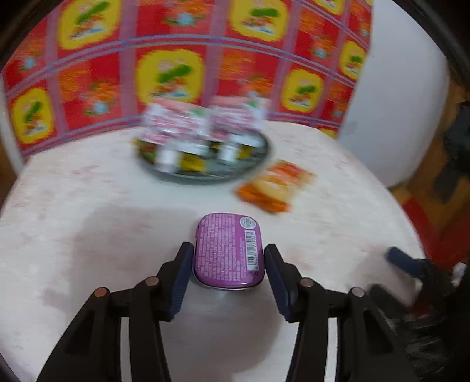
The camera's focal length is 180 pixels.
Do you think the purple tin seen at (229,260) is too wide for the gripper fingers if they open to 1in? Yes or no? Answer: yes
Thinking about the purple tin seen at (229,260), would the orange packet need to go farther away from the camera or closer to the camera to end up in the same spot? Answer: closer
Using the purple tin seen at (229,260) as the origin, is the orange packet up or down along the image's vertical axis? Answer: up
